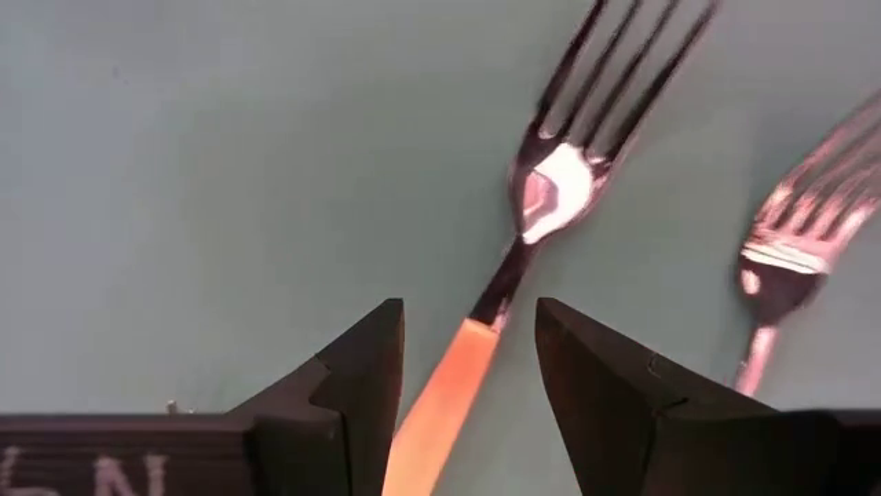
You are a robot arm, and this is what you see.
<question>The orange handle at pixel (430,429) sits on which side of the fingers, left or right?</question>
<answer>left</answer>
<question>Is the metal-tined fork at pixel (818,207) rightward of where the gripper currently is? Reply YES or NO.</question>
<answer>YES</answer>
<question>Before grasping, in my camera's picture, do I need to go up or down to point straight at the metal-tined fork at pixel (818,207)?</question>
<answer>up</answer>
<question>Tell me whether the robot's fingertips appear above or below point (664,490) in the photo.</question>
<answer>above</answer>
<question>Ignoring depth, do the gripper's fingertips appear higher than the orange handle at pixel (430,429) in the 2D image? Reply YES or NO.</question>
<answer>YES</answer>
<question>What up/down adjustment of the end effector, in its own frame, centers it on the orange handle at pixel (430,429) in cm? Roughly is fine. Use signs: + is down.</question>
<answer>5</answer>
